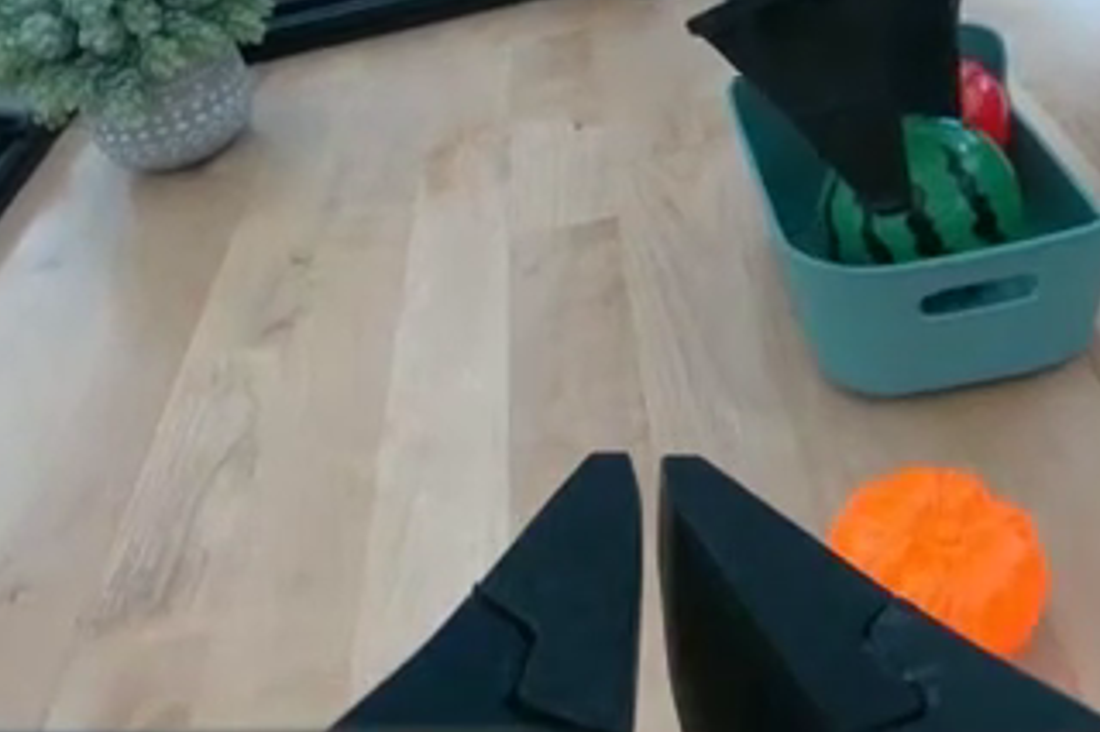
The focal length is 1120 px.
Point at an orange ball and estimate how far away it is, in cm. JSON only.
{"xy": [929, 534], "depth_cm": 26.5}
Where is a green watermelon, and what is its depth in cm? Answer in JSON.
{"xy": [967, 204], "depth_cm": 33.6}
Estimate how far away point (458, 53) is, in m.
0.673
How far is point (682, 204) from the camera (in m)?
0.478
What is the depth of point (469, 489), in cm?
36.6
